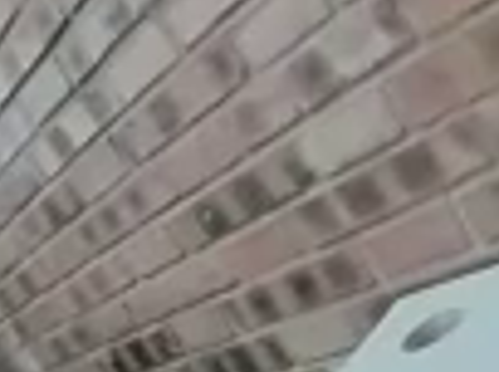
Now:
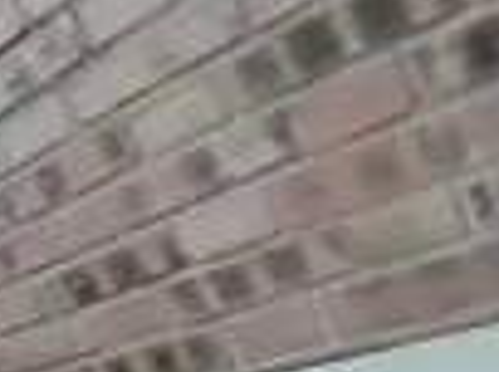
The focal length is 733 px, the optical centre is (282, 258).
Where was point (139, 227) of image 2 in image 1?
[259, 147]
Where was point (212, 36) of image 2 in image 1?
out of view
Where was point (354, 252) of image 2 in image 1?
[490, 143]
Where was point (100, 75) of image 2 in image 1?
out of view
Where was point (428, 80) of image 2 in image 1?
out of view
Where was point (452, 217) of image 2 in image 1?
out of view
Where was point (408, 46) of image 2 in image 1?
out of view
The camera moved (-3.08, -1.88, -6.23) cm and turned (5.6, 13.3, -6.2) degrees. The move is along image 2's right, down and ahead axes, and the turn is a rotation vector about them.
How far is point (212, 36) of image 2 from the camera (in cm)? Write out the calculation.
Match in image 1: out of view, so can't triangulate
Depth: about 66.9 cm
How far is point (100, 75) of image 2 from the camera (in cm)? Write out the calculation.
Match in image 1: out of view, so can't triangulate
Depth: about 74.0 cm
